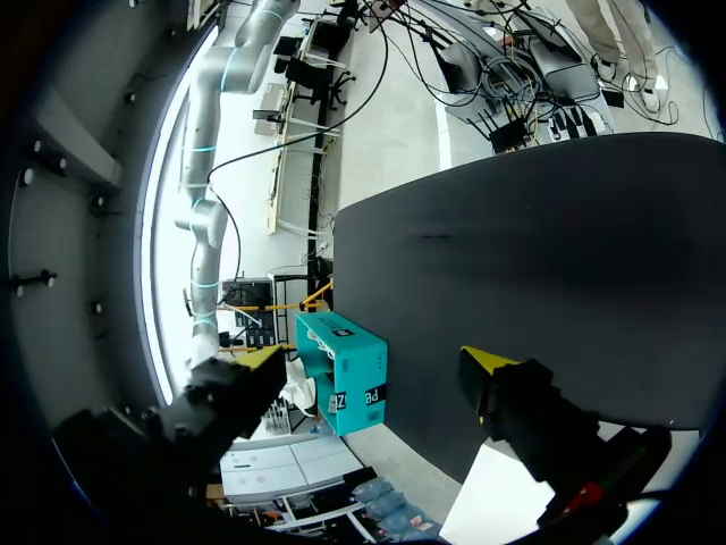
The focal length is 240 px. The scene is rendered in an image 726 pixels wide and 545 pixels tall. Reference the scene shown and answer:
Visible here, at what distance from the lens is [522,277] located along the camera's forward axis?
314 millimetres

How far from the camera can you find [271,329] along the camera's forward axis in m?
2.800

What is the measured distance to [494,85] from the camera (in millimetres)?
752

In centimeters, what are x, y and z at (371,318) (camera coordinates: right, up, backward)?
(0.8, -15.4, -70.4)

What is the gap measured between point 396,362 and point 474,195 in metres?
0.451

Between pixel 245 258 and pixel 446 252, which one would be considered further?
pixel 245 258

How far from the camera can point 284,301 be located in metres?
3.270

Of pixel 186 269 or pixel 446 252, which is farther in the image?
pixel 186 269

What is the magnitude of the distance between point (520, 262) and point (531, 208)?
0.285 ft

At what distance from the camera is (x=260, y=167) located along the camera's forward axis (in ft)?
9.882

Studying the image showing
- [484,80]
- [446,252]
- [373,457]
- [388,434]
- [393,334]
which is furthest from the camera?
[373,457]

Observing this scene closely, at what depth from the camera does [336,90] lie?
2.723m

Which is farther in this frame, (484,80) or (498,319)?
(484,80)

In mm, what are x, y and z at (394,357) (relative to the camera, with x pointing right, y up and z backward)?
(68, -240, -603)

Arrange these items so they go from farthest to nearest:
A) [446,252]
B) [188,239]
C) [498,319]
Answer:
1. [188,239]
2. [446,252]
3. [498,319]

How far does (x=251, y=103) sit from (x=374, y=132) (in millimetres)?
2391

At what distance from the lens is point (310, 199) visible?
11.436ft

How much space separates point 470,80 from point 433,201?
0.846 m

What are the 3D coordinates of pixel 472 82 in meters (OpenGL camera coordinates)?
(0.471, 0.838, -0.767)

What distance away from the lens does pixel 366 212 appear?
2.366 feet

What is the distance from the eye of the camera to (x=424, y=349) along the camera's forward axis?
0.505 m

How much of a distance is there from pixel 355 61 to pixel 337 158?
156.6 centimetres

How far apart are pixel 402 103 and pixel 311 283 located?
103.38 inches
